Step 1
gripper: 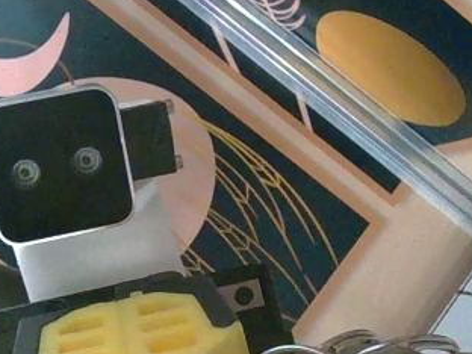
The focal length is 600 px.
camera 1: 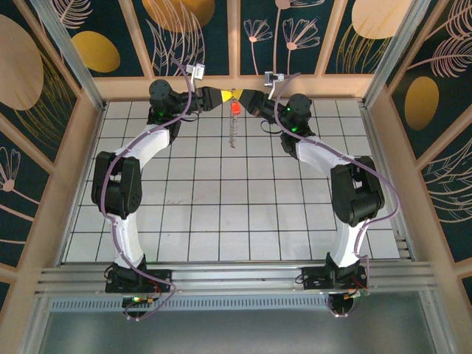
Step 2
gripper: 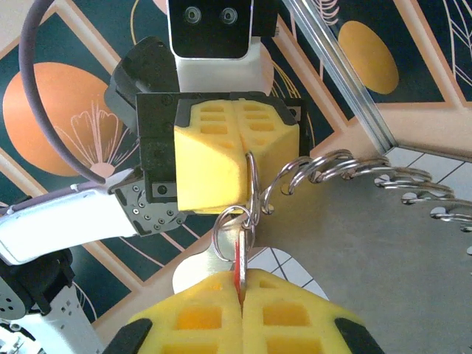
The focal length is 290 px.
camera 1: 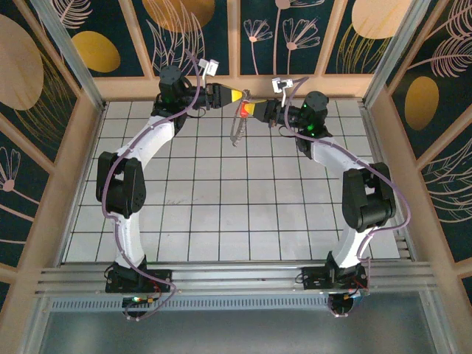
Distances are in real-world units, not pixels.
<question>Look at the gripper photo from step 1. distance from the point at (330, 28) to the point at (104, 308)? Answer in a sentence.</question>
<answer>Between the point at (330, 28) and the point at (104, 308), the distance is 56.4 centimeters.</answer>
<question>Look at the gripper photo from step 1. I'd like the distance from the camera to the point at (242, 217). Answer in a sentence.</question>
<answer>The distance between the lens and the point at (242, 217) is 73.5 centimeters.</answer>
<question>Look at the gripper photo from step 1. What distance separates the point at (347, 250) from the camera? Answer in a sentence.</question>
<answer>The point at (347, 250) is at a depth of 76.0 centimeters.</answer>
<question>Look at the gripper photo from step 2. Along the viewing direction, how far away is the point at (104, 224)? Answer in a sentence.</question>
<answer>From where the picture was taken, the point at (104, 224) is about 29.1 centimeters away.</answer>
